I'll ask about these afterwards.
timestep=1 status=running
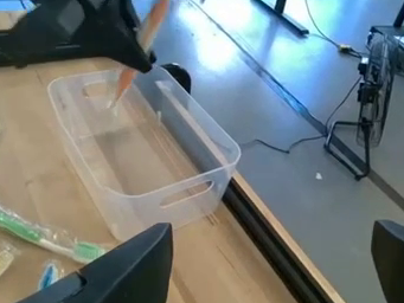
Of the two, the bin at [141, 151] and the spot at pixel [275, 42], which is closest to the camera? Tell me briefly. Going with the bin at [141, 151].
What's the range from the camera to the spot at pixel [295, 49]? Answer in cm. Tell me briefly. Somewhere near 286.2 centimetres.
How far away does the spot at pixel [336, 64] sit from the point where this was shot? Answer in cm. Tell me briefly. Around 278.2 centimetres.
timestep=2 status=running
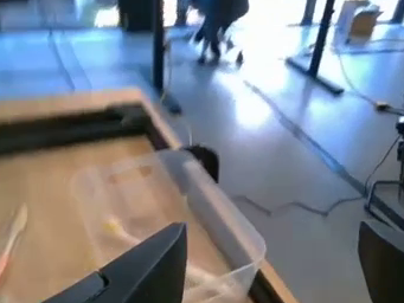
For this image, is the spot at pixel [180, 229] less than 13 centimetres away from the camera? yes
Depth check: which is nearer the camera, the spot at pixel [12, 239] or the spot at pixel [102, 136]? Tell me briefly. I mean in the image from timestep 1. Should be the spot at pixel [12, 239].
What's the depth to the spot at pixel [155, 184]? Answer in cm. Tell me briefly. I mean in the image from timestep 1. 45.1 centimetres, roughly.
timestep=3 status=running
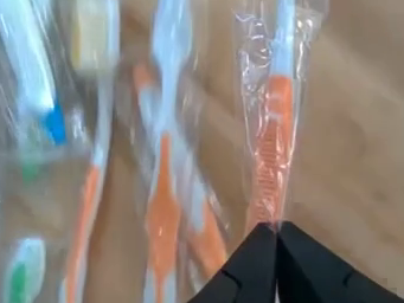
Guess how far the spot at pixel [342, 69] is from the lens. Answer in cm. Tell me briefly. Roughly 14.3 centimetres from the viewpoint.
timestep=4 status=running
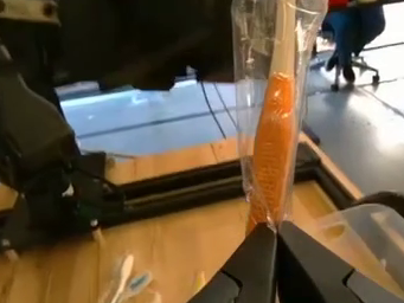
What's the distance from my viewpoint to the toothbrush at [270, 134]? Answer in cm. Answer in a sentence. It's 10.3 centimetres away.
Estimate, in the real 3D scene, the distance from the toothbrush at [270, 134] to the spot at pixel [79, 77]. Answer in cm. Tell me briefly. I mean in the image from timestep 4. About 11.4 centimetres, straight-line.
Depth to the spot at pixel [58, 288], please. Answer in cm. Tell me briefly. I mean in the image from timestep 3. About 16.6 centimetres.
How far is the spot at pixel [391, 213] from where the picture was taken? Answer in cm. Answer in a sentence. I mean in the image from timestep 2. It's about 181.6 centimetres away.
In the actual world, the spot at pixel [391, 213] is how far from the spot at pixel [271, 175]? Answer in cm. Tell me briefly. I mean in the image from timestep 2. Around 64.1 centimetres.
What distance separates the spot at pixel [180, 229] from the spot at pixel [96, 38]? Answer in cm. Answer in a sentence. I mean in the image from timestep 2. It comes to 377.2 centimetres.
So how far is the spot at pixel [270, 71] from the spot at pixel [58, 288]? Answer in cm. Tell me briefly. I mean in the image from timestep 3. Close to 12.5 centimetres.
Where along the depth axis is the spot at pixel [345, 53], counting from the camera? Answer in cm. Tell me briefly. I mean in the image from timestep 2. Estimated at 396.8 centimetres.
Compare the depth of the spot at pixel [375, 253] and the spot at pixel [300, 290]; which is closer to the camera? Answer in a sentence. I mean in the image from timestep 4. I'd say the spot at pixel [300, 290].
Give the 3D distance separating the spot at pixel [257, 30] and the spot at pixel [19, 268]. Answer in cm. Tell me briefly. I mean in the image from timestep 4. Looks like 48.0 centimetres.
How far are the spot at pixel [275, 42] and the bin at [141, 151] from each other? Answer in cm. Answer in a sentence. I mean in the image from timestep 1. It comes to 263.7 centimetres.
